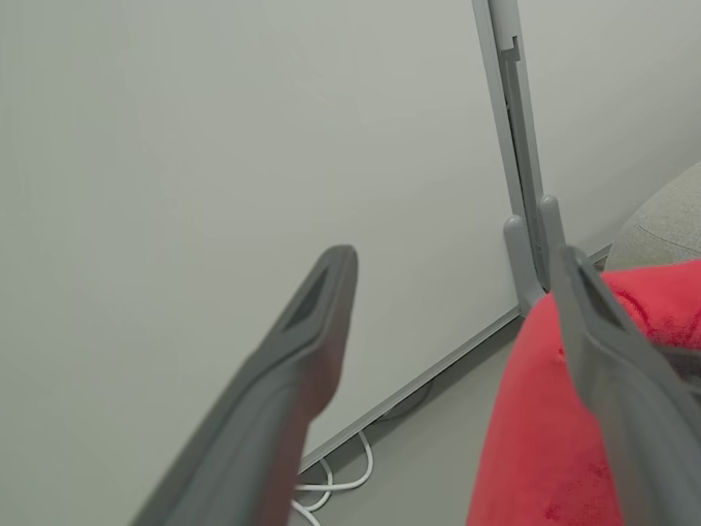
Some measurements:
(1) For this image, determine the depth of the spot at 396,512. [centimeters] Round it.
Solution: 68 cm.
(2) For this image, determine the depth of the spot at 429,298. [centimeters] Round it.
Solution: 73 cm.
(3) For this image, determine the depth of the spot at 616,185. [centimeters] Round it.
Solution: 83 cm.
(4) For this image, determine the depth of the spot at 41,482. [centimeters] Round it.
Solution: 59 cm.
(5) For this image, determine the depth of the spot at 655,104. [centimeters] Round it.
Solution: 80 cm.
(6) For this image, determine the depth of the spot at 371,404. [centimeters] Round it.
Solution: 75 cm.
